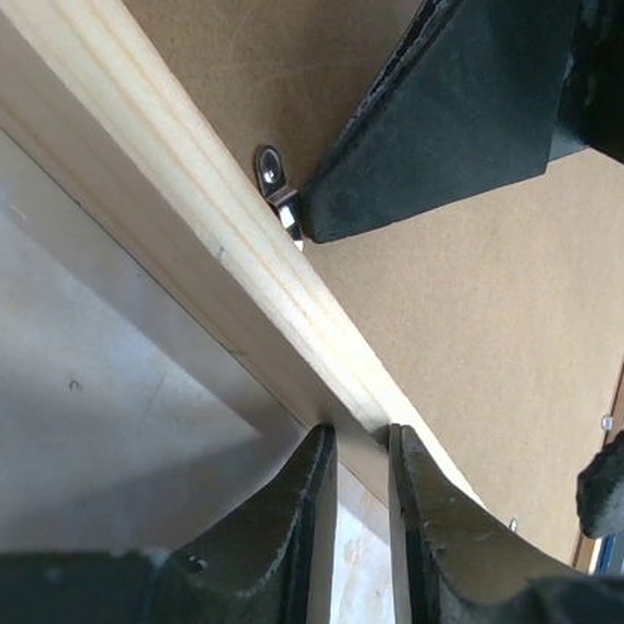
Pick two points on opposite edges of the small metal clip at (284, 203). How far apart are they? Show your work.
Physical span: about 2.0 cm
Endpoints: (257, 146), (300, 237)
Span in pixels = sqrt((300 - 257)^2 + (237 - 146)^2) = 101 px
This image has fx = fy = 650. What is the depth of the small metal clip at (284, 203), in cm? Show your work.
Distance = focal length * physical span / span in pixels = 650 * 2.0 / 101 = 12.9 cm
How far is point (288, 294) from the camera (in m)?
0.11
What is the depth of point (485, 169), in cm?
14.4
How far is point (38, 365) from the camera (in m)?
0.10
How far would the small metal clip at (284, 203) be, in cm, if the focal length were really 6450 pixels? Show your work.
Distance = focal length * physical span / span in pixels = 6450 * 2.0 / 101 = 127.7 cm
